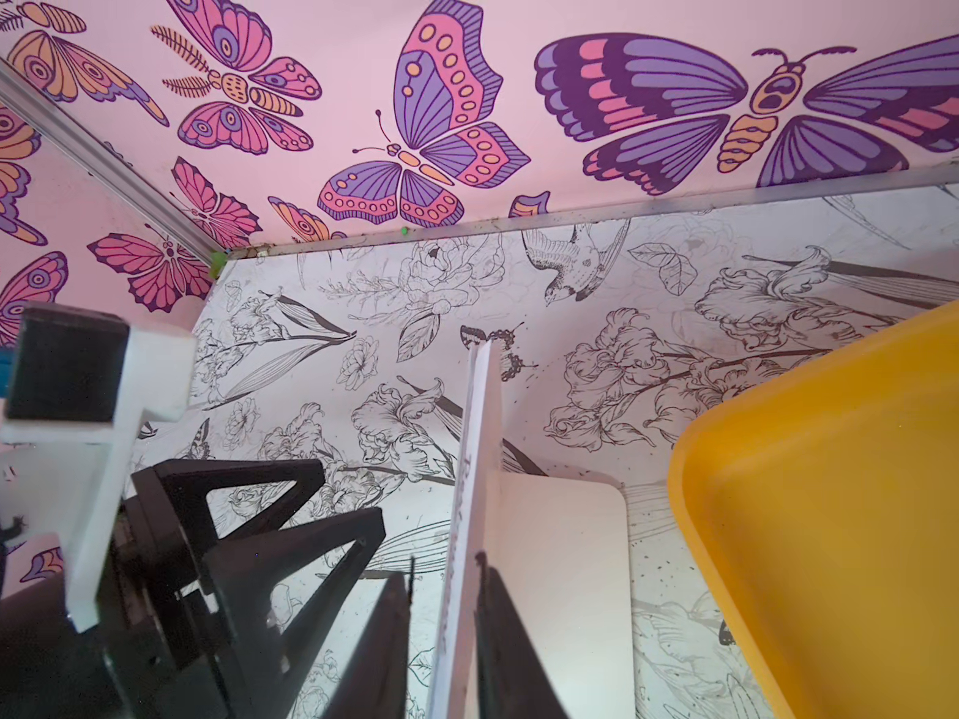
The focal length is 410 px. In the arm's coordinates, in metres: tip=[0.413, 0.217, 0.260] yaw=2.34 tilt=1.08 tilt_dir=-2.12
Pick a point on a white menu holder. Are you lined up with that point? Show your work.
White menu holder: pixel (549, 529)
Where the gripper would land if it went straight down: (589, 627)
Gap right in the image ≈ -0.016 m
Gap up in the image ≈ 0.058 m
Image right, in the arm's axes = (cos(yaw), sin(yaw)) = (cos(2.34), sin(2.34)) = (-0.696, 0.718)
Image up, in the arm's axes = (-sin(yaw), cos(yaw)) = (-0.718, -0.696)
Move = gap right × image right + gap up × image up = -0.016 × (-0.696, 0.718) + 0.058 × (-0.718, -0.696) = (-0.031, -0.052) m
Goal = tip + move = (0.413, 0.217) + (-0.031, -0.052) = (0.382, 0.165) m
Length of the move = √((-0.031)² + (-0.052)²) = 0.061 m
Lined up (within 0.02 m)? 0.061 ≥ 0.02, so no
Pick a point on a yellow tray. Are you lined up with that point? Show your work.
Yellow tray: pixel (855, 483)
Where the gripper would land if it went straight down: (589, 627)
Gap right in the image ≈ 0.172 m
Gap up in the image ≈ 0.071 m
Image right, in the arm's axes = (cos(yaw), sin(yaw)) = (cos(2.34), sin(2.34)) = (-0.696, 0.718)
Image up, in the arm's axes = (-sin(yaw), cos(yaw)) = (-0.718, -0.696)
Move = gap right × image right + gap up × image up = 0.172 × (-0.696, 0.718) + 0.071 × (-0.718, -0.696) = (-0.171, 0.074) m
Goal = tip + move = (0.413, 0.217) + (-0.171, 0.074) = (0.242, 0.291) m
Length of the move = √((-0.171)² + 0.074²) = 0.186 m
Lined up (within 0.02 m)? 0.186 ≥ 0.02, so no
